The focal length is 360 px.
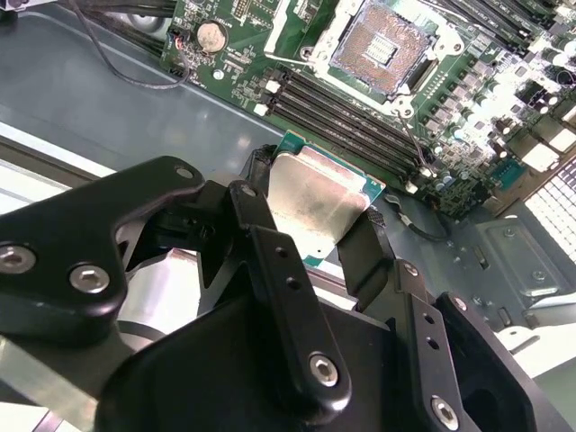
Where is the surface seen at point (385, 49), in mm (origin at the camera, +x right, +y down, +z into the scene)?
(72, -119, 257)

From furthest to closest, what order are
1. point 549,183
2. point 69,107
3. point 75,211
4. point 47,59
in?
1. point 549,183
2. point 47,59
3. point 69,107
4. point 75,211

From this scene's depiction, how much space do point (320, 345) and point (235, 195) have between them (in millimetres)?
57

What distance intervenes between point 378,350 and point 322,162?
3.29 inches

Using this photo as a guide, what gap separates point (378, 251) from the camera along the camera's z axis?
0.134 meters

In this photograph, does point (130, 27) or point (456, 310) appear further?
point (130, 27)

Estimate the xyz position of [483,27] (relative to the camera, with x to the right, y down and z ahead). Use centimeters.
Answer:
(13.7, -12.9, 24.5)

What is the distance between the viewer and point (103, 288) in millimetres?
64

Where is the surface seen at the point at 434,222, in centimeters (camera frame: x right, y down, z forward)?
(13.2, 0.8, 31.8)

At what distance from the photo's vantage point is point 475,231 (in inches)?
11.43

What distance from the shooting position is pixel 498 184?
316 mm

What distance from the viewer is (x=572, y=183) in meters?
0.260

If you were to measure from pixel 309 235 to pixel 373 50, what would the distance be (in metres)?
0.172

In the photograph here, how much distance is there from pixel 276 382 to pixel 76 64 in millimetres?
245

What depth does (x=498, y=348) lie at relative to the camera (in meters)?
0.098

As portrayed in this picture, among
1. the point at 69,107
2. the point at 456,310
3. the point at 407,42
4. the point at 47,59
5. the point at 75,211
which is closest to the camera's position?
the point at 75,211

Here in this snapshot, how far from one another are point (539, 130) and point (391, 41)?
141 millimetres

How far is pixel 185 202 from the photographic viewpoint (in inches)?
4.14

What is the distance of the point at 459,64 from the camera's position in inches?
10.35

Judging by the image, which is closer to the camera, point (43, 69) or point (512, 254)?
point (43, 69)

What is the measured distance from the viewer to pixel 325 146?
307 millimetres

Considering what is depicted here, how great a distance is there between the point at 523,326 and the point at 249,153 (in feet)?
0.686
